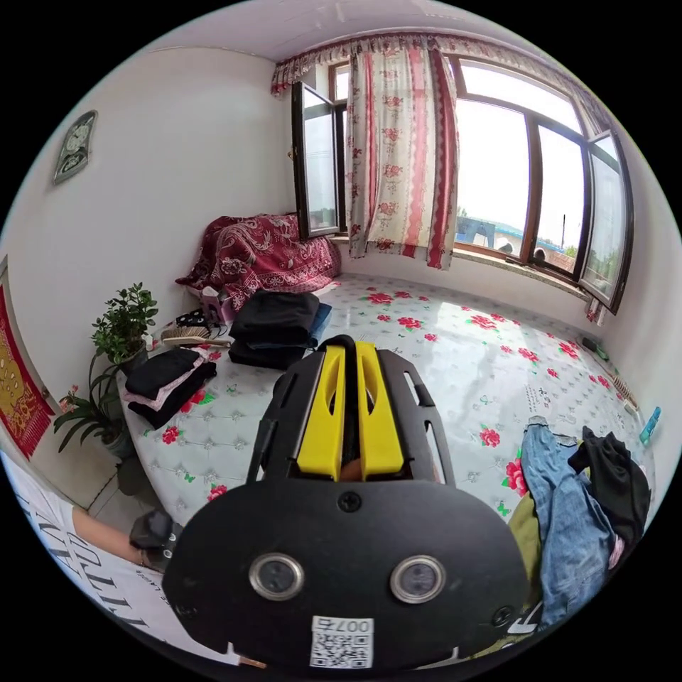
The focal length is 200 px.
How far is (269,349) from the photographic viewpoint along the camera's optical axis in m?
0.787

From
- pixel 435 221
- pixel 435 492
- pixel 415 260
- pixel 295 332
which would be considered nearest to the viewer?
pixel 435 492

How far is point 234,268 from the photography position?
1.081 meters

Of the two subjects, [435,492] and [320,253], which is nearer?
[435,492]

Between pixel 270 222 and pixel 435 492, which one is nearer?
pixel 435 492

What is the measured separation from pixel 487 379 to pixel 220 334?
4.514 feet

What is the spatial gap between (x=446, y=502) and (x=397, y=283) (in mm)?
1742

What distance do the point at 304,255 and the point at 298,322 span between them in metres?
1.032

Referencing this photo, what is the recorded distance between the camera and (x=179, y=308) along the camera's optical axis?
3.691ft

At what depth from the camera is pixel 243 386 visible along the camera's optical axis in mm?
728

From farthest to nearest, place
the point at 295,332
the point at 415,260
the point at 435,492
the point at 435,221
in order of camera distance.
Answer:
the point at 415,260
the point at 435,221
the point at 295,332
the point at 435,492

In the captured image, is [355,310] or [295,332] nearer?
[295,332]

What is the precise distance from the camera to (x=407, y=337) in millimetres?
997

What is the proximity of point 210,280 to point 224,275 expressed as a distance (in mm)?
141

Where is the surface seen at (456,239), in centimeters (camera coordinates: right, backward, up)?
(97.5, -138.9, 92.5)

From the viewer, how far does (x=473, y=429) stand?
0.539m

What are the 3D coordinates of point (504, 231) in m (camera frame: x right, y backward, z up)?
(1.337, -1.150, 0.954)

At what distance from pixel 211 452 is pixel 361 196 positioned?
181.7 cm

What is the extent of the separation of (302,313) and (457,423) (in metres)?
0.662

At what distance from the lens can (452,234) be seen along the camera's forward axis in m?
1.190

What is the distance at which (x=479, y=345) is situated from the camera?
916 mm

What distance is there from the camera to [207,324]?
3.397 feet

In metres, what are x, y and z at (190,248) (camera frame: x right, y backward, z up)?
(-1.074, -1.070, 0.705)
